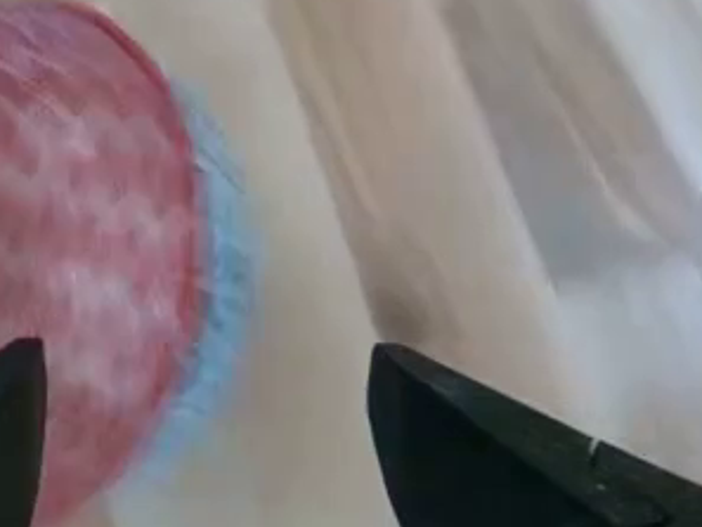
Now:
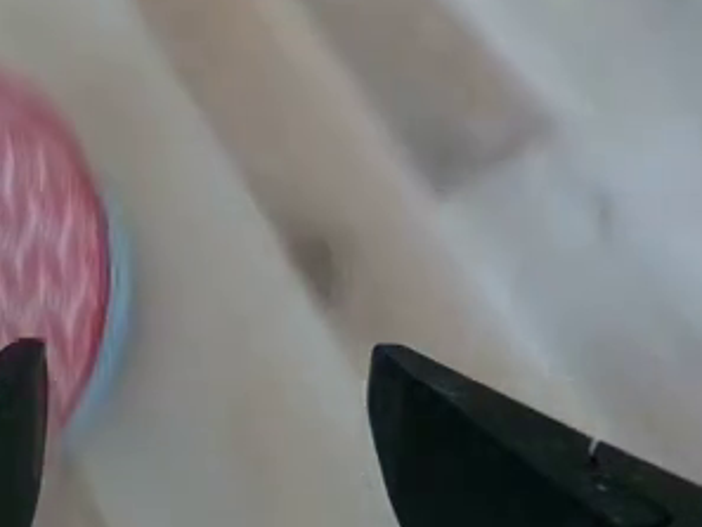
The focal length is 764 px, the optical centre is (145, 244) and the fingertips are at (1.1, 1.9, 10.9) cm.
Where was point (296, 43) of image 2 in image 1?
[435, 76]
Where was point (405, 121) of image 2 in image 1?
[538, 190]
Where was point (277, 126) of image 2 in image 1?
[390, 159]
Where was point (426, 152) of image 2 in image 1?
[550, 233]
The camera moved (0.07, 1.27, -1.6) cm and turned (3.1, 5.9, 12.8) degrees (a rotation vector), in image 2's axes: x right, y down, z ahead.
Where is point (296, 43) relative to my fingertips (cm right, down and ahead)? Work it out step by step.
Same point in image 1: (435, 76)
Lens distortion: small
With the camera's turn undone = (435, 76) rotated by (-3.1, -5.9, -12.8) degrees = (308, 74)
Disparity in y = 74 - 43 = 31 px
Pixels from centre = 74 - 244 = -170 px
Depth = (focal length * move down - pixels from centre * move ahead) / disparity = (764 * 1.27 - (-170) * (-1.6)) / 31 = (970.28 - 272) / 31 = 698.28 / 31 = 22.5 cm
Right of the camera = (x - centre x) * depth / focal length = (296 - 145) * 22.5 / 764 = 4.4 cm
Down from the camera = (y - centre y) * depth / focal length = (43 - 244) * 22.5 / 764 = -5.9 cm
Offset = (right, down, depth) - fingertips = (4.4, -5.9, 22.5) - (1.1, 1.9, 10.9) = (3.3, -7.8, 11.6) cm
Between the fingers? no
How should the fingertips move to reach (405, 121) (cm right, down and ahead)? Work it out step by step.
Same point in image 1: (538, 190)
Lens distortion: small
With the camera's turn undone = (538, 190) rotated by (-3.1, -5.9, -12.8) degrees = (426, 160)
Disparity in y = 160 - 121 = 39 px
Pixels from centre = 160 - 244 = -84 px
Depth = (focal length * move down - pixels from centre * move ahead) / disparity = (764 * 1.27 - (-84) * (-1.6)) / 39 = (970.28 - 134.4) / 39 = 835.88 / 39 = 21.4 cm
Right of the camera = (x - centre x) * depth / focal length = (405 - 145) * 21.4 / 764 = 7.3 cm
Down from the camera = (y - centre y) * depth / focal length = (121 - 244) * 21.4 / 764 = -3.4 cm
Offset = (right, down, depth) - fingertips = (7.3, -3.4, 21.4) - (1.1, 1.9, 10.9) = (6.2, -5.3, 10.5) cm
Between the fingers? no
